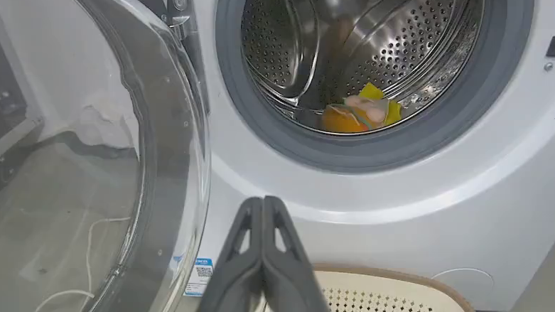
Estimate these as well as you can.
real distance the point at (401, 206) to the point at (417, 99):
10.0 in
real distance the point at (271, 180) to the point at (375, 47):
16.5 in
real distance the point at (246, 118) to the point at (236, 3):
5.3 in
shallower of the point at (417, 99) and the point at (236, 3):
The point at (236, 3)
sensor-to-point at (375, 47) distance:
29.5 in
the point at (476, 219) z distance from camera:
19.0 in
